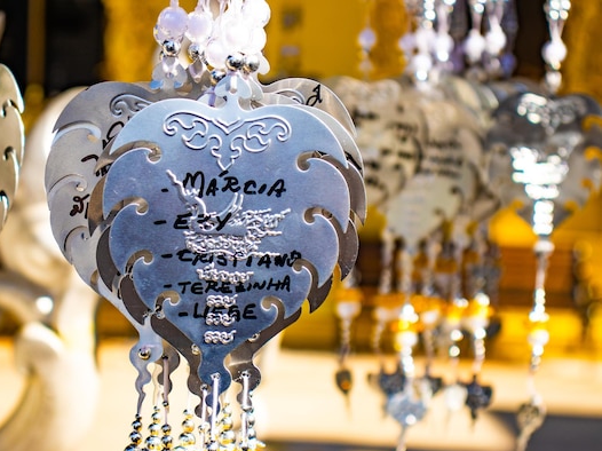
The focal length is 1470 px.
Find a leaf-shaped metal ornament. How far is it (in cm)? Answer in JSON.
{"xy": [224, 215], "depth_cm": 48.1}
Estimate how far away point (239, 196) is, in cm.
48.0
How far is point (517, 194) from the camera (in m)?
0.712
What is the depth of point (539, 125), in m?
0.705
